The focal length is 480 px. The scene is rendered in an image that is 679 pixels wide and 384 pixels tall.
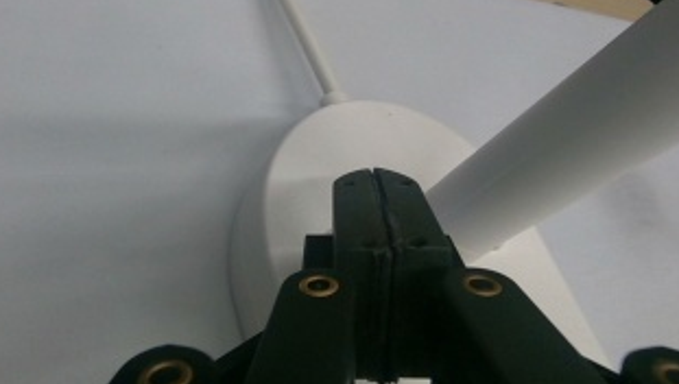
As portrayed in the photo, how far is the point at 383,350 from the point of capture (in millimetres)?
80

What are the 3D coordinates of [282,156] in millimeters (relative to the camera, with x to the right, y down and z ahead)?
(-16, -10, 129)

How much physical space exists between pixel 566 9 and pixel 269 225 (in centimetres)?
34.7

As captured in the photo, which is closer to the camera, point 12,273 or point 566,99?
point 566,99

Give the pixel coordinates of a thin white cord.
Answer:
(287, 9)

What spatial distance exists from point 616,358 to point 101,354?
0.635 ft

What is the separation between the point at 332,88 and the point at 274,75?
28 mm

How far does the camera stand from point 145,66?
0.159m

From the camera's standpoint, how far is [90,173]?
0.133m

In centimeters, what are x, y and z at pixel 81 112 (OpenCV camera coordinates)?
(-7.8, -2.4, 14.0)

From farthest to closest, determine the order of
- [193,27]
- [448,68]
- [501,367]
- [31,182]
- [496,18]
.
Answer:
[496,18] > [448,68] > [193,27] > [31,182] > [501,367]

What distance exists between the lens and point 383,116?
0.155 metres

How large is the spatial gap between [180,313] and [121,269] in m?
0.019

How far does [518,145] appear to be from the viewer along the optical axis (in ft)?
0.326

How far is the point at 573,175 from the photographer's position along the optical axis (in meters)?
0.095

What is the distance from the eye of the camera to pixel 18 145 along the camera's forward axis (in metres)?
0.127

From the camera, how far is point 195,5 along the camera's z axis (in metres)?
0.183
